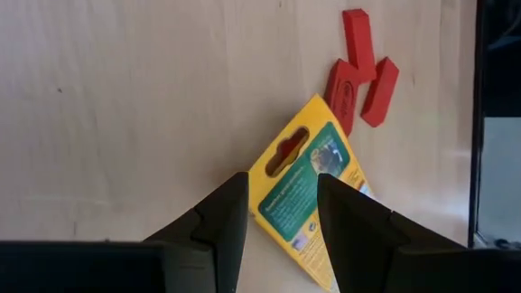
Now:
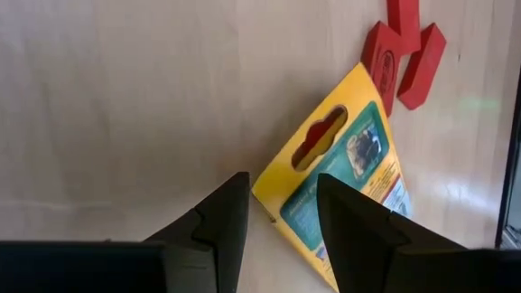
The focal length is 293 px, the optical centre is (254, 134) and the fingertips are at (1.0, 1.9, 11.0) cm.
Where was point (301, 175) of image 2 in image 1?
[274, 180]
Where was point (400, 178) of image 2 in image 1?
[365, 183]
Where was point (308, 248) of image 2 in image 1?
[284, 239]
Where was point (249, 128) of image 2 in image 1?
[238, 140]
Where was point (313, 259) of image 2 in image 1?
[290, 249]
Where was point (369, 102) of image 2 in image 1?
[327, 123]
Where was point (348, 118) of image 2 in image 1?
[310, 136]
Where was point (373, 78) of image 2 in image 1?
[333, 103]
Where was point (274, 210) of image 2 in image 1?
[253, 207]
